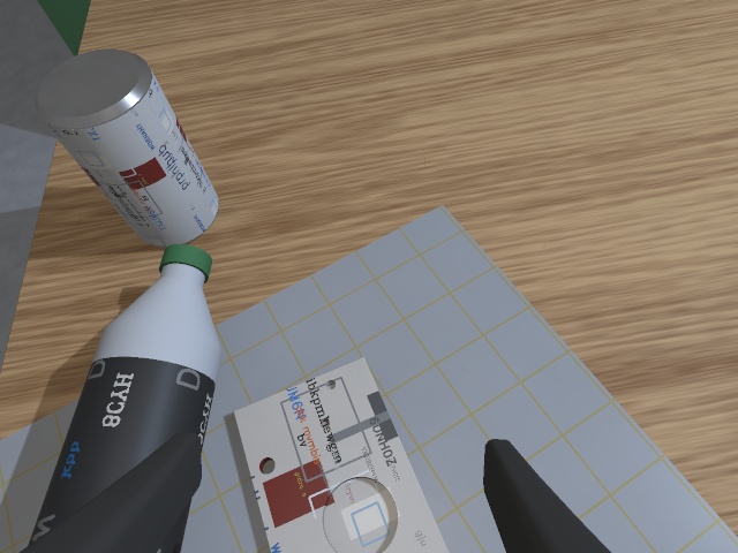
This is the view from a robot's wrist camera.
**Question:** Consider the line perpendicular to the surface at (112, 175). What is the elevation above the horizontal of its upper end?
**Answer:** 0°.

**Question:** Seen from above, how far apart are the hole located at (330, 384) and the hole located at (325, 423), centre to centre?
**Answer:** 0.9 inches.

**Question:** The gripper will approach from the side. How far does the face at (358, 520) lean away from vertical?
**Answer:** 90°.

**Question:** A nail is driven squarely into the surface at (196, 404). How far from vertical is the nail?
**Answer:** 75°.

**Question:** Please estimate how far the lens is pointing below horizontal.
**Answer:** 59°.

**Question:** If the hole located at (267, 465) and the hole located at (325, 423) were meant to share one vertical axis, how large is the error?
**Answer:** 1.5 inches.

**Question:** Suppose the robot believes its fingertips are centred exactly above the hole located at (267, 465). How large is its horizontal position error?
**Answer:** 2.5 inches.

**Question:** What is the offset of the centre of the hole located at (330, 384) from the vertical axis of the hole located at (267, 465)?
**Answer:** 2.2 inches.

